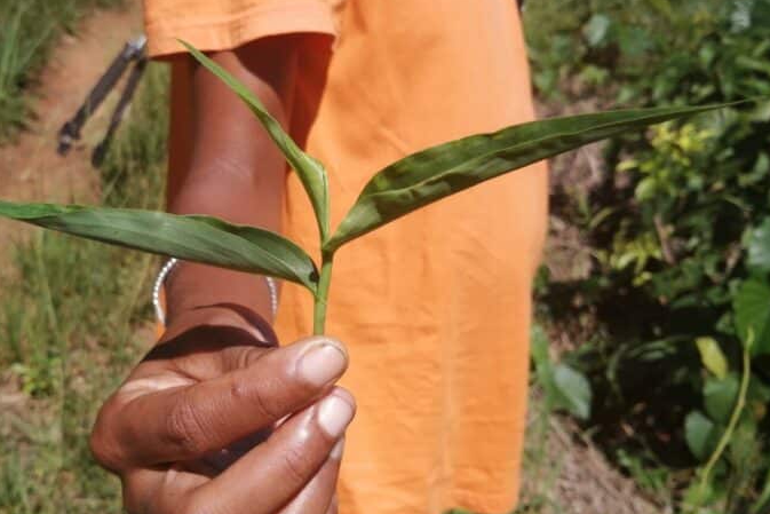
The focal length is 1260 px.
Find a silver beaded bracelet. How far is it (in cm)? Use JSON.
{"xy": [169, 270], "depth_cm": 53.2}
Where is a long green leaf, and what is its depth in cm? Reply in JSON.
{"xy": [484, 163], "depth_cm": 35.8}
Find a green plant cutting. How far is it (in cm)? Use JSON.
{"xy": [308, 169], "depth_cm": 39.7}
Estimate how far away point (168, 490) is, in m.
0.45
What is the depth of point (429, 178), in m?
0.37
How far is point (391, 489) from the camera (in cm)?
68.0
